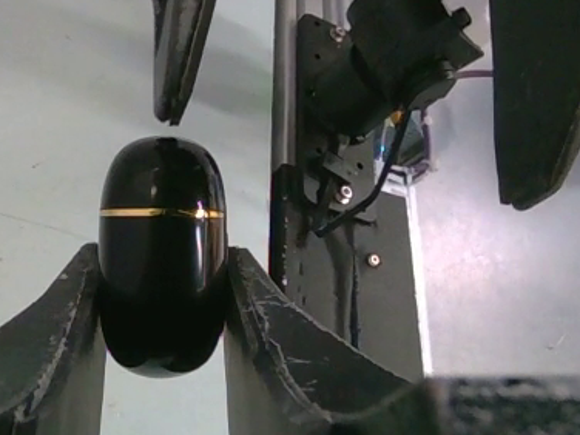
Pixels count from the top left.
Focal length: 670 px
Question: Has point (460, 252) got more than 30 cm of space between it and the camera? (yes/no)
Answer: Yes.

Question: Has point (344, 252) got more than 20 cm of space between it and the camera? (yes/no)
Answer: Yes.

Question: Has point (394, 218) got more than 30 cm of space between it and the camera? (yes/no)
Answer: Yes.

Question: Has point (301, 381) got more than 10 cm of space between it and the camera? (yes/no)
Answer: No.

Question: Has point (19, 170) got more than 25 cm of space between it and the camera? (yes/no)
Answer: Yes.

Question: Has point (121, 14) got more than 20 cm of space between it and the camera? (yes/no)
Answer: Yes.

